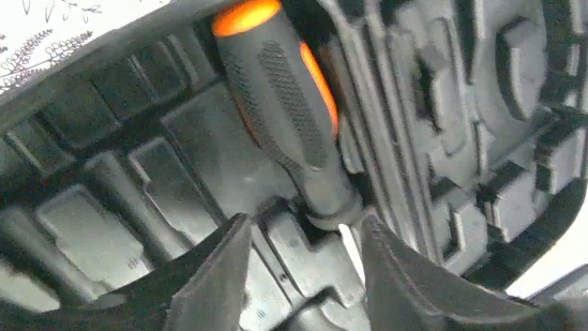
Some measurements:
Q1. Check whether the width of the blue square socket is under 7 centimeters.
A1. I don't see any blue square socket in this image.

